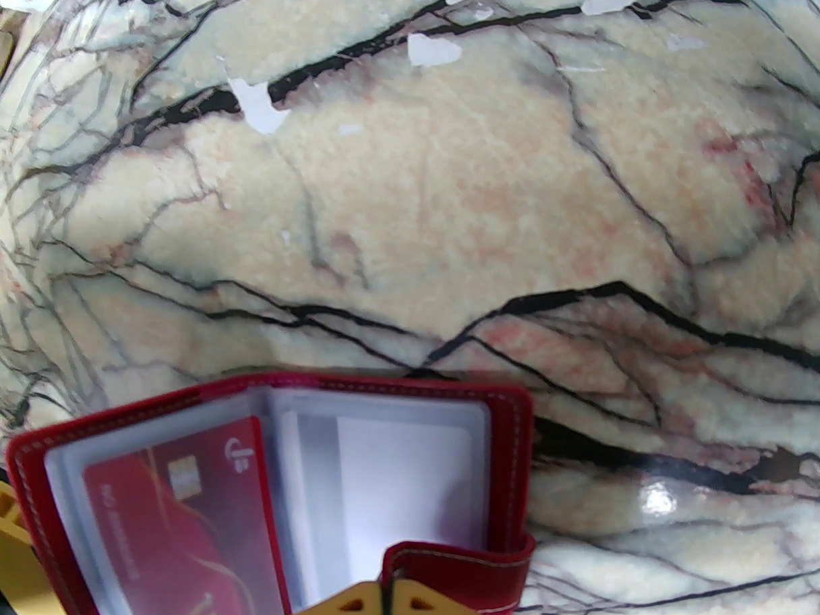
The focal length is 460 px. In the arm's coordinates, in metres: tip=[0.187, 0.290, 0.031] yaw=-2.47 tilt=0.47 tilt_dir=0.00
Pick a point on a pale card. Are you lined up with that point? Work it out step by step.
Pale card: at (404, 476)
Going straight down, the gripper lands at: (408, 552)
Error right in the picture ≈ -0.008 m
Error up in the picture ≈ 0.009 m
Picture right, in the arm's axes = (cos(yaw), sin(yaw)) = (cos(-2.47), sin(-2.47)) = (-0.783, -0.622)
Picture up, in the arm's axes = (-sin(yaw), cos(yaw)) = (0.622, -0.783)
Move = error right × picture right + error up × picture up = -0.008 × (-0.783, -0.622) + 0.009 × (0.622, -0.783) = (0.012, -0.002) m
Target = tip + move = (0.187, 0.290) + (0.012, -0.002) = (0.199, 0.288) m
Length of the move = √(0.012² + (-0.002)²) = 0.012 m
Lined up (within 0.02 m)? 0.012 < 0.02, so yes
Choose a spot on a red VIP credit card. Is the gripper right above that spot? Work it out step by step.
Red VIP credit card: at (182, 531)
Going straight down, the gripper lands at: (408, 552)
Error right in the picture ≈ -0.057 m
Error up in the picture ≈ -0.003 m
Picture right, in the arm's axes = (cos(yaw), sin(yaw)) = (cos(-2.47), sin(-2.47)) = (-0.783, -0.622)
Picture up, in the arm's axes = (-sin(yaw), cos(yaw)) = (0.622, -0.783)
Move = error right × picture right + error up × picture up = -0.057 × (-0.783, -0.622) + (-0.003) × (0.622, -0.783) = (0.043, 0.038) m
Target = tip + move = (0.187, 0.290) + (0.043, 0.038) = (0.230, 0.328) m
Length of the move = √(0.043² + 0.038²) = 0.057 m
Lined up (within 0.02 m)? 0.057 ≥ 0.02, so no
